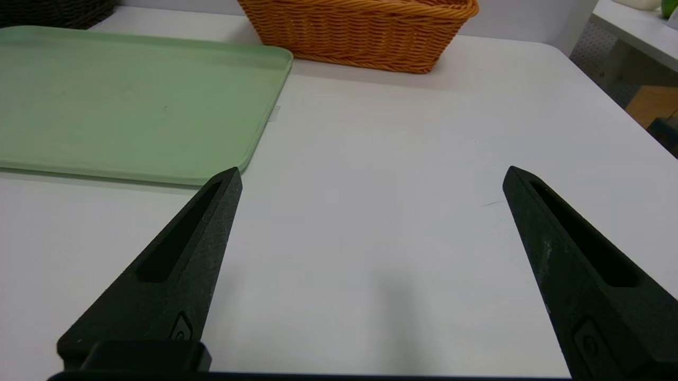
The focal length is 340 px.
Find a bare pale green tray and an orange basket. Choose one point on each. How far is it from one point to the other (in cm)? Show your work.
Bare pale green tray: at (130, 107), depth: about 33.7 cm
Orange basket: at (387, 35), depth: about 39.7 cm
Gap across the image: about 28.0 cm
Depth gap = 39.7 - 33.7 = 6.0 cm
Straight-line distance = sqrt(gap across the image^2 + depth gap^2) = sqrt(28.0^2 + 6.0^2) = 28.6 cm
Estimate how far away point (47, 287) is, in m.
0.20
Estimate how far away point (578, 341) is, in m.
0.08
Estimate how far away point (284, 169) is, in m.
0.28
